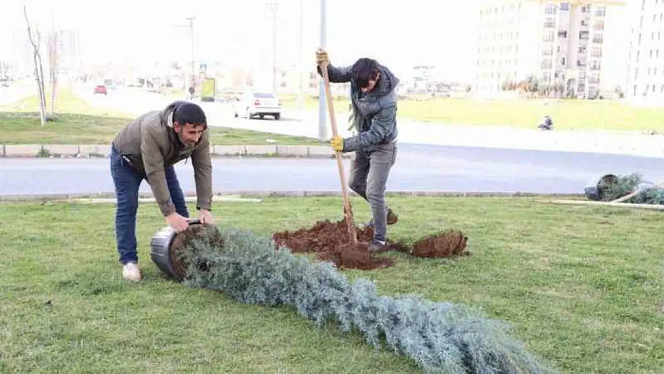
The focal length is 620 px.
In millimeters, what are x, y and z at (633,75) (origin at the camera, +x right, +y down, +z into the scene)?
(35910, -13266, 74438)

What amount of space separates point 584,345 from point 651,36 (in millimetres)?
82985

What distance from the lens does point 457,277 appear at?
4.38m

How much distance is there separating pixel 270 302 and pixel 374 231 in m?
1.68

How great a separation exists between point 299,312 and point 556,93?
76.2 metres

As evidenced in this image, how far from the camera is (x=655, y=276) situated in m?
4.50

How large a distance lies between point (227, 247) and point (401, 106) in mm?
41996

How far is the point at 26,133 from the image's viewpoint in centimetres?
1442

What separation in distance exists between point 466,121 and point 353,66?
27.6 metres

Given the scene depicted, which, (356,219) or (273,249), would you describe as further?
(356,219)

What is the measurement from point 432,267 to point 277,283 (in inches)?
55.3

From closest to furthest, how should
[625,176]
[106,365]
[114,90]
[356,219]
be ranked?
[106,365]
[356,219]
[625,176]
[114,90]

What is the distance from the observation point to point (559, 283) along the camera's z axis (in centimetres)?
431

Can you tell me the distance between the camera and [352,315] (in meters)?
3.28

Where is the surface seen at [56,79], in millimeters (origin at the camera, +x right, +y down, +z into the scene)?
(-11568, -4522, 26219)

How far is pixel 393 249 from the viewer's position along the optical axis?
510 cm

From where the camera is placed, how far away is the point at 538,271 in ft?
15.0

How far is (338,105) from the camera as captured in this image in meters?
40.6

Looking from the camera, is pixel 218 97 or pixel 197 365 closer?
pixel 197 365

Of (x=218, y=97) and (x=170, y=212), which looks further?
(x=218, y=97)

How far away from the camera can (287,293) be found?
11.9ft

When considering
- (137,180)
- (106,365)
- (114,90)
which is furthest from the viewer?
(114,90)

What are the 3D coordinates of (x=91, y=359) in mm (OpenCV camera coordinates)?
(-1123, 806, 2920)
